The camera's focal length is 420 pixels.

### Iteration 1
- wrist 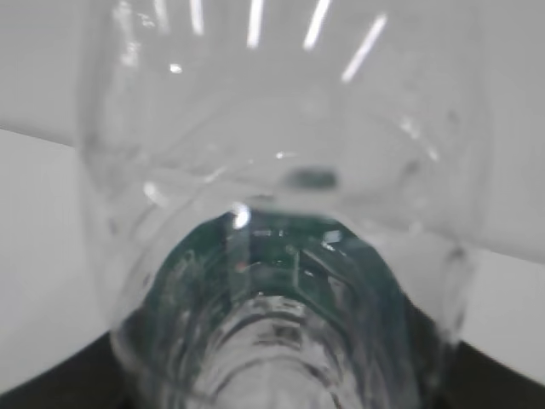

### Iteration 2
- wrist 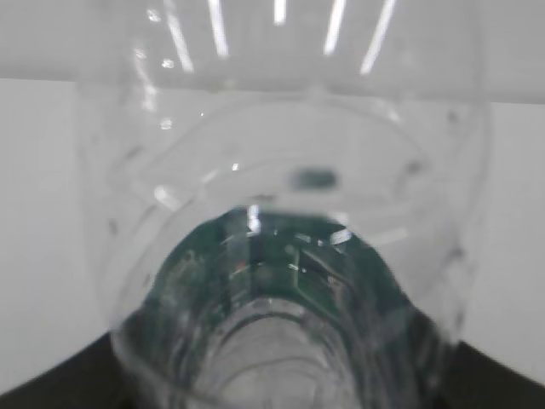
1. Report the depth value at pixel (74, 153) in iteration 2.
About 29.8 cm
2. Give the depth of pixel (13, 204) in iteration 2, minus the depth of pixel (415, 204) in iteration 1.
-23.3 cm
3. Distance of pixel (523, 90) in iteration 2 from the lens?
About 40.8 cm
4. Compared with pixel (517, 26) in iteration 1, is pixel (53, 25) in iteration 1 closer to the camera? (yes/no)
No
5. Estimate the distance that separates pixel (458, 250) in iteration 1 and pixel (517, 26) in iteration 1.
About 25.2 cm
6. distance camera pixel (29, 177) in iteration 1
About 58.5 cm
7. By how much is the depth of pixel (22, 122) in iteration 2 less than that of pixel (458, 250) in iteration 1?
17.1 cm
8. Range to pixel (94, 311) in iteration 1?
About 41.3 cm
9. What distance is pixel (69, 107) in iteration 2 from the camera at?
About 34.8 cm
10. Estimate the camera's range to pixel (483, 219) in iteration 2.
About 26.0 cm
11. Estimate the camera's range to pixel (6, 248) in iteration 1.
About 47.7 cm
